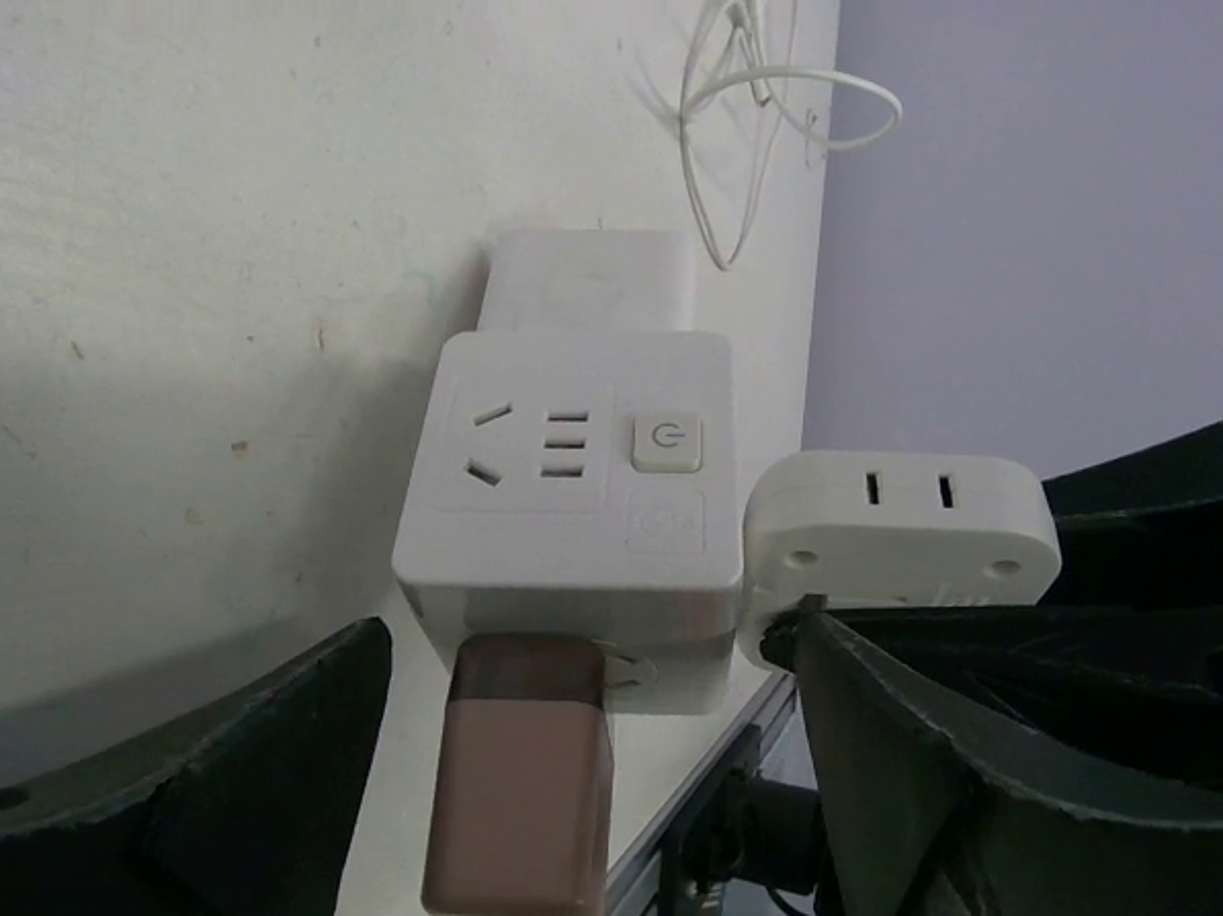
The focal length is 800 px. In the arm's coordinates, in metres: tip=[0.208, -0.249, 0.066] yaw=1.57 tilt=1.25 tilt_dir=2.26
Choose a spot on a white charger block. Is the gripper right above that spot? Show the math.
White charger block: pixel (572, 511)
Where the gripper would land: (594, 630)
Gap right in the image: about -0.009 m
Gap up in the image: about 0.024 m
Image right, in the arm's axes = (cos(yaw), sin(yaw)) = (cos(1.57), sin(1.57)) = (0.001, 1.000)
Image up, in the arm's axes = (-sin(yaw), cos(yaw)) = (-1.000, 0.001)
Move = gap right * image right + gap up * image up = -0.009 * (0.001, 1.000) + 0.024 * (-1.000, 0.001) = (-0.024, -0.009) m
New position = tip + move = (0.208, -0.249) + (-0.024, -0.009) = (0.184, -0.258) m
Length of the move = sqrt((-0.024)^2 + (-0.009)^2) = 0.026 m
Lined up (within 0.02 m)? 0.026 >= 0.02, so no
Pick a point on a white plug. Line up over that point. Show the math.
White plug: pixel (845, 527)
Where the gripper would land: (594, 630)
Gap right in the image: about 0.010 m
Gap up in the image: about 0.021 m
Image right, in the arm's axes = (cos(yaw), sin(yaw)) = (cos(1.57), sin(1.57)) = (0.001, 1.000)
Image up, in the arm's axes = (-sin(yaw), cos(yaw)) = (-1.000, 0.001)
Move = gap right * image right + gap up * image up = 0.010 * (0.001, 1.000) + 0.021 * (-1.000, 0.001) = (-0.021, 0.010) m
New position = tip + move = (0.208, -0.249) + (-0.021, 0.010) = (0.187, -0.239) m
Length of the move = sqrt((-0.021)^2 + 0.010^2) = 0.023 m
Lined up before moving (within 0.02 m)? 0.023 >= 0.02, so no
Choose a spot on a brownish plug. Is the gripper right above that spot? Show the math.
Brownish plug: pixel (523, 794)
Where the gripper would land: (594, 630)
Gap right in the image: about -0.030 m
Gap up in the image: about -0.016 m
Image right, in the arm's axes = (cos(yaw), sin(yaw)) = (cos(1.57), sin(1.57)) = (0.001, 1.000)
Image up, in the arm's axes = (-sin(yaw), cos(yaw)) = (-1.000, 0.001)
Move = gap right * image right + gap up * image up = -0.030 * (0.001, 1.000) + (-0.016) * (-1.000, 0.001) = (0.016, -0.030) m
New position = tip + move = (0.208, -0.249) + (0.016, -0.030) = (0.224, -0.279) m
Length of the move = sqrt(0.016^2 + (-0.030)^2) = 0.034 m
Lined up (within 0.02 m)? 0.034 >= 0.02, so no
